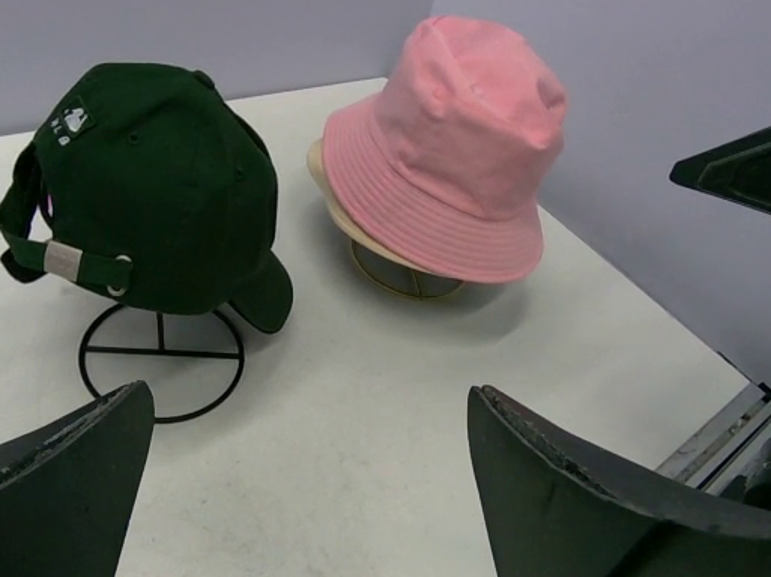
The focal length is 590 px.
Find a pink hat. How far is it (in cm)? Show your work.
Position in the image: (436, 163)
Edge pixels: (419, 265), (465, 18)
Apparent span = √((465 − 419)² + (265 − 18)²) = 251 px
Actual span ≈ 22.3 cm
Depth = focal length × actual span ÷ apparent span = 590 × 22.3 ÷ 251 = 52.4 cm
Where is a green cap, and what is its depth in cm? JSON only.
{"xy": [149, 181], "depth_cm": 33.4}
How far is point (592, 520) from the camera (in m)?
0.079
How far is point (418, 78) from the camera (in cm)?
49.0
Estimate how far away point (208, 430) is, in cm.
49.4
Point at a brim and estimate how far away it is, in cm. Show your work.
Position in the image: (447, 241)
Edge pixels: (323, 134), (533, 270)
Apparent span = √((533 − 323)² + (270 − 134)²) = 250 px
Actual span ≈ 24.8 cm
Depth = focal length × actual span ÷ apparent span = 590 × 24.8 ÷ 250 = 58.5 cm
